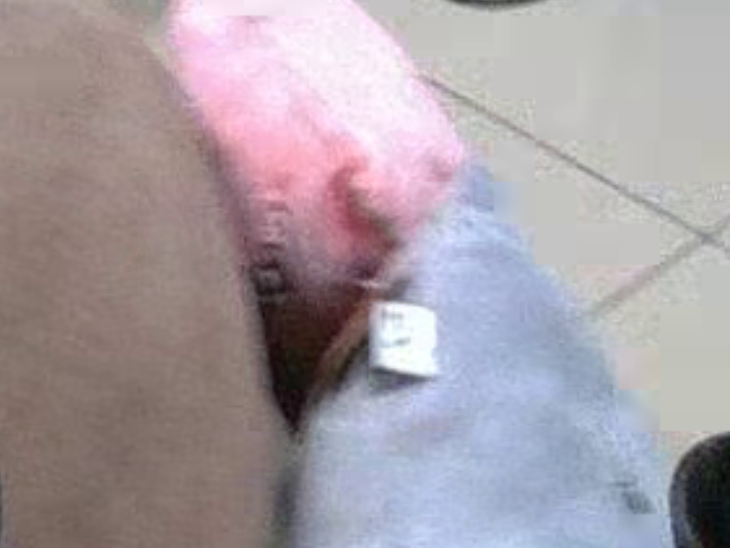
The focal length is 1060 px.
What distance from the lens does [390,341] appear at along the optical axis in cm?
29.3

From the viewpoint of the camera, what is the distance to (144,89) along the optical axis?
39.4cm

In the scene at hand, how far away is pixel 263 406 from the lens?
0.29 meters

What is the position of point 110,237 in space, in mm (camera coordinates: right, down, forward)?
(-74, -10, 303)

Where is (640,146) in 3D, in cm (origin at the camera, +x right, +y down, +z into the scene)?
(23.4, -10.7, 96.1)

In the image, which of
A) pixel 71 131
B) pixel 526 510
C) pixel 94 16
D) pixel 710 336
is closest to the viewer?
pixel 526 510

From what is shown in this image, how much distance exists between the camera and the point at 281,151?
1.268 ft

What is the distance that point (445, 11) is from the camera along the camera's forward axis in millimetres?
1127

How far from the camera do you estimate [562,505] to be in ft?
0.84

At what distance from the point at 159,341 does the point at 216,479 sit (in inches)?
1.71

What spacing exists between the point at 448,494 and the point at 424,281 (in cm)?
8.2

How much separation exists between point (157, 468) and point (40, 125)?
14.2cm

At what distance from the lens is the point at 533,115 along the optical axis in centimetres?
99.6

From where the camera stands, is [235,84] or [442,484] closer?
[442,484]

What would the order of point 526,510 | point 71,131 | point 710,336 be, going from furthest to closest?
point 710,336 > point 71,131 > point 526,510

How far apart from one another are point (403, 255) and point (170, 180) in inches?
3.16

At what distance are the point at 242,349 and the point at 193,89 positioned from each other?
173mm

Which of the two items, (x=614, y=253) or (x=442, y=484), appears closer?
(x=442, y=484)

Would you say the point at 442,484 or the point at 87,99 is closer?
the point at 442,484

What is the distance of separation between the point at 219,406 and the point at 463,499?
0.07 metres

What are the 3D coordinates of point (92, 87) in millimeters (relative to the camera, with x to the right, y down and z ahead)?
(-97, -66, 375)

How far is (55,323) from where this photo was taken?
0.27 metres

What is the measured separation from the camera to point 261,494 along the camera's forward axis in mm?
265
